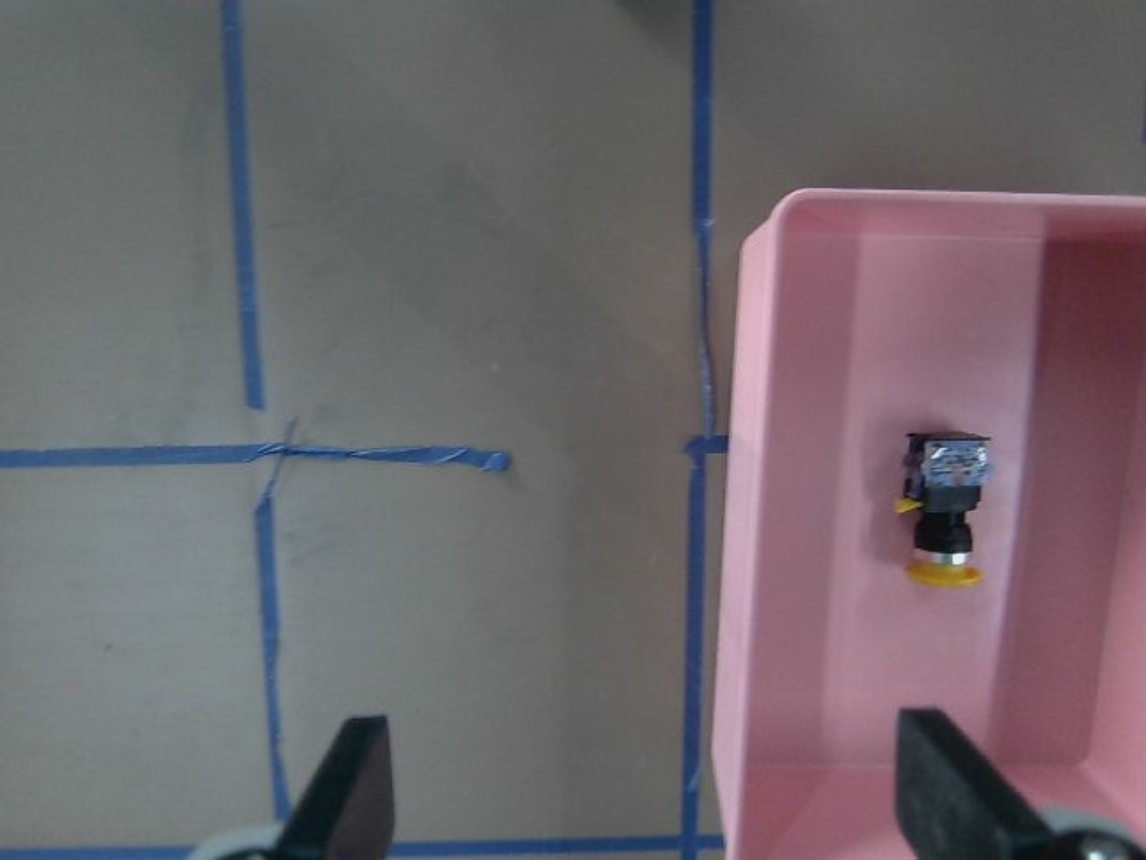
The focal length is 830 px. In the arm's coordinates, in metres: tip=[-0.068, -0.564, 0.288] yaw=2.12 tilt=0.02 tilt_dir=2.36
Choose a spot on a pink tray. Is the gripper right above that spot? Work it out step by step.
Pink tray: at (901, 312)
Going straight down, the gripper lands at: (593, 486)
Error right in the image ≈ 0.164 m
Error up in the image ≈ 0.090 m
Image right, in the arm's axes = (cos(yaw), sin(yaw)) = (cos(2.12), sin(2.12)) = (-0.522, 0.853)
Image up, in the arm's axes = (-sin(yaw), cos(yaw)) = (-0.853, -0.522)
Move = error right × image right + error up × image up = 0.164 × (-0.522, 0.853) + 0.090 × (-0.853, -0.522) = (-0.162, 0.093) m
New position = tip + move = (-0.068, -0.564) + (-0.162, 0.093) = (-0.230, -0.471) m
Distance to move = √((-0.162)² + 0.093²) = 0.187 m
Lined up (within 0.02 m)? 0.187 ≥ 0.02, so no
